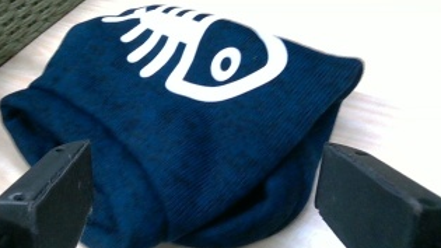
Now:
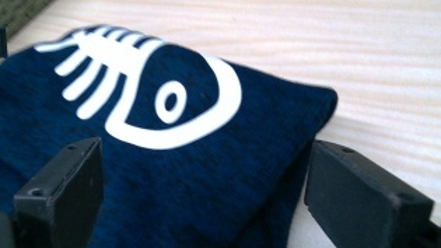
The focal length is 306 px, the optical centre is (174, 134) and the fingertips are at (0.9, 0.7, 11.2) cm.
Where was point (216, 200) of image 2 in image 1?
[263, 134]
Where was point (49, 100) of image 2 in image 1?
[116, 60]
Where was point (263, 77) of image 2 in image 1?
[305, 49]
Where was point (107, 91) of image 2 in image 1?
[167, 56]
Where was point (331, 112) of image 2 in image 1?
[359, 76]
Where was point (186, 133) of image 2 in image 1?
[239, 87]
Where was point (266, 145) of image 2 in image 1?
[307, 95]
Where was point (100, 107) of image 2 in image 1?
[160, 67]
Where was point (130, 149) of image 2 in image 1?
[188, 101]
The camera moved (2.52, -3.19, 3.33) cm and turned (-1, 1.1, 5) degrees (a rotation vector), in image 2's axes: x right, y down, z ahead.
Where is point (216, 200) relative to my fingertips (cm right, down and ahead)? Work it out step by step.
In image 1: (263, 134)
Lens distortion: small
Corrected for the turn = (263, 134) rotated by (1, -1.1, -5) degrees = (256, 121)
Parallax in y = 121 − 200 = -79 px
Pixels from centre = 121 − 134 = -13 px
Depth = (focal length × move down − pixels from centre × move ahead) ÷ parallax = (306 × (-3.19) − (-13) × 3.33) ÷ (-79) = (-976.14 − (-43.29)) ÷ (-79) = -932.85 ÷ (-79) = 11.8 cm
Right of the camera = (x − centre x) × depth ÷ focal length = (216 − 174) × 11.8 ÷ 306 = 1.6 cm
Down from the camera = (y − centre y) × depth ÷ focal length = (200 − 134) × 11.8 ÷ 306 = 2.5 cm
From the fingertips = (right, down, depth) − fingertips = (1.6, 2.5, 11.8) − (0.9, 0.7, 11.2) = (0.7, 1.8, 0.6) cm
Would the fingertips close on that exact spot? no
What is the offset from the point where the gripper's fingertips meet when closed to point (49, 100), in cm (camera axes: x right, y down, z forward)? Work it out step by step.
In image 1: (116, 60)
Lens distortion: small
Corrected for the turn = (116, 60) rotated by (1, -1.1, -5) degrees = (103, 60)
Parallax in x = 103 − 49 = 54 px
Pixels from centre = 103 − 174 = -71 px
Depth = (focal length × move right − pixels from centre × move ahead) ÷ parallax = (306 × 2.52 − (-71) × 3.33) ÷ 54 = (771.12 − (-236.43)) ÷ 54 = 1007.55 ÷ 54 = 18.7 cm
Right of the camera = (x − centre x) × depth ÷ focal length = (49 − 174) × 18.7 ÷ 306 = -7.6 cm
Down from the camera = (y − centre y) × depth ÷ focal length = (100 − 134) × 18.7 ÷ 306 = -2.1 cm
From the fingertips = (right, down, depth) − fingertips = (-7.6, -2.1, 18.7) − (0.9, 0.7, 11.2) = (-8.5, -2.8, 7.5) cm
Would the fingertips close on that exact spot? no
